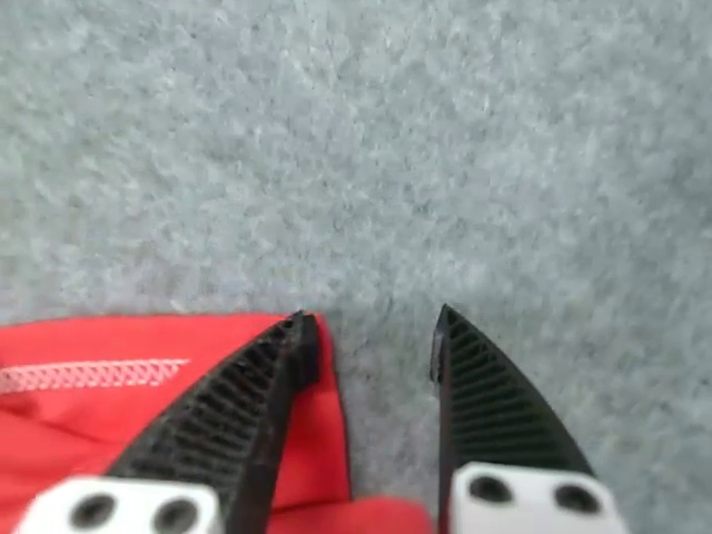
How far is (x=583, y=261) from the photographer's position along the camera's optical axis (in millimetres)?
126

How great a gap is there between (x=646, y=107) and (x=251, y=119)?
99mm

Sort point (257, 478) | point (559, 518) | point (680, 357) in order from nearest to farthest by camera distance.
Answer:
point (559, 518), point (257, 478), point (680, 357)

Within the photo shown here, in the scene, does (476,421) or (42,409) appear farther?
(42,409)

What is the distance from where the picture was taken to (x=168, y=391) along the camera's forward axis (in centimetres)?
12.7

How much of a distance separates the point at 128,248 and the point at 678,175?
0.457 feet

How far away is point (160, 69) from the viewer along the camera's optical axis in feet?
0.428

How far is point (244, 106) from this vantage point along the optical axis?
0.130 metres

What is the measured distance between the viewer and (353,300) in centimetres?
12.8

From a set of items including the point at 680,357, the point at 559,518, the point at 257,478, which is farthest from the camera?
the point at 680,357

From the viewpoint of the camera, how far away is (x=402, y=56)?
0.128 meters

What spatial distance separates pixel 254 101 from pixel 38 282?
0.073 meters

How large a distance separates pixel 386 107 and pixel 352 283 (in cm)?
4.5

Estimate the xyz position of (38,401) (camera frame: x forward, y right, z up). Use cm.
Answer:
(12.8, -7.8, -3.6)

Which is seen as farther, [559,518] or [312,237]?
[312,237]

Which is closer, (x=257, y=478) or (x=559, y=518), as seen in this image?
(x=559, y=518)

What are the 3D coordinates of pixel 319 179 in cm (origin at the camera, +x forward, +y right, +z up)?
(12.9, -0.8, 2.0)

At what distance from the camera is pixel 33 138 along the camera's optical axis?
13.1 centimetres

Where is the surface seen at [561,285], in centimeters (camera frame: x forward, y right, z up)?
(12.6, 5.2, -0.6)

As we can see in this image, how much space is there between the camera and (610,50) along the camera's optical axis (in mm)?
127

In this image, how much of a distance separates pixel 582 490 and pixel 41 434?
0.122 meters

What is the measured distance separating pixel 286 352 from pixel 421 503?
0.053 metres

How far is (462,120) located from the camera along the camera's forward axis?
12.8 cm
